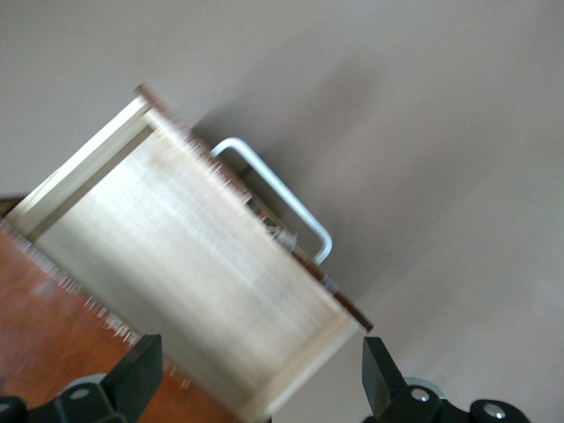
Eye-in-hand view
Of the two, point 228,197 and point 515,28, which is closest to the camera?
point 228,197

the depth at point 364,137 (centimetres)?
51.2

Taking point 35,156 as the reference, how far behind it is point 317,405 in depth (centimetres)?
8.6

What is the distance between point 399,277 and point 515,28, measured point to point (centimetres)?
41.9

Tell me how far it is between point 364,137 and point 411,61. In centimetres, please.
13.3

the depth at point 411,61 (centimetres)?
50.6

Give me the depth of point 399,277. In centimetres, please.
54.3

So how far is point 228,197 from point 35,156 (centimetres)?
30.2

